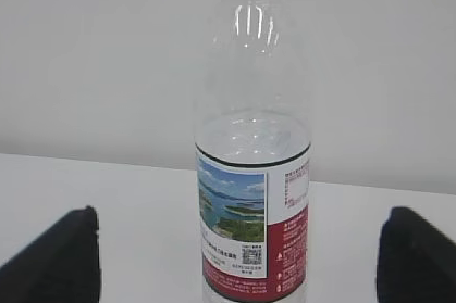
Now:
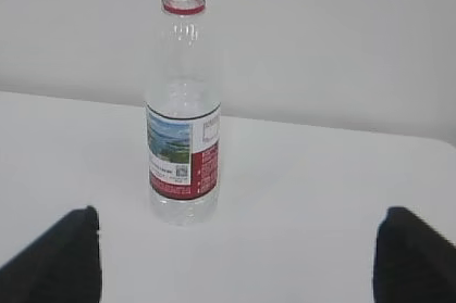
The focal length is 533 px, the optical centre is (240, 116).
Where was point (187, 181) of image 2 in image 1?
[261, 273]
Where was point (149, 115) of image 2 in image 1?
[201, 163]
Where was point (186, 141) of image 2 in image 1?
[259, 204]
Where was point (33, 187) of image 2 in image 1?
hidden
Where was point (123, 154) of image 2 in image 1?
[168, 236]
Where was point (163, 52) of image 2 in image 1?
[222, 61]
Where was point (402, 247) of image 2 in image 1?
on the gripper
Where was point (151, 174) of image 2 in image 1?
[205, 260]
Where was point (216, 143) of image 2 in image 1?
[304, 211]
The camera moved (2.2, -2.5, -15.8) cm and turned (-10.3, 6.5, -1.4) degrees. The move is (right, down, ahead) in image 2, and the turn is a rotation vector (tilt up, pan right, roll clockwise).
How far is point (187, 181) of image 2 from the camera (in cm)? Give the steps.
Same point in image 1: (261, 273)
Lens distortion: small
Corrected for the turn = (261, 273) rotated by (10.3, -6.5, 1.4) degrees = (198, 173)
Shift in x = 198 - 187 = 11 px
Pixels from centre = 198 - 240 = -42 px
Depth = (focal length * move right - pixels from centre * move ahead) / shift = (533 * 2.2 - (-42) * (-15.8)) / 11 = (1172.6 - 663.6) / 11 = 509 / 11 = 46.3 cm
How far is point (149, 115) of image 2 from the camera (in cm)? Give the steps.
Same point in image 1: (201, 163)
Lens distortion: small
Corrected for the turn = (201, 163) rotated by (10.3, -6.5, 1.4) degrees = (139, 65)
Shift in y = 65 - 115 = -50 px
Pixels from centre = 65 - 116 = -51 px
Depth = (focal length * move down - pixels from centre * move ahead) / shift = (533 * (-2.5) - (-51) * (-15.8)) / (-50) = (-1332.5 - 805.8) / (-50) = -2138.3 / (-50) = 42.8 cm
